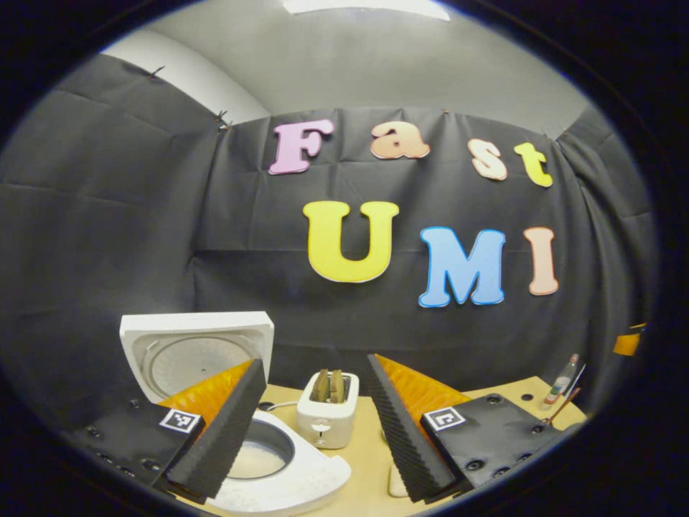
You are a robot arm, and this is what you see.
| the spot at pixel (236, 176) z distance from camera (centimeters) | 96.3 |
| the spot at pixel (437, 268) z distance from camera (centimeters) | 79.7 |
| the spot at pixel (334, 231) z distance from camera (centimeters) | 85.9 |
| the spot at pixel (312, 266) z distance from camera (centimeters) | 85.5 |
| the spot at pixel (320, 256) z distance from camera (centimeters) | 85.5 |
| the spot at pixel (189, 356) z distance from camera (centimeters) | 28.5 |
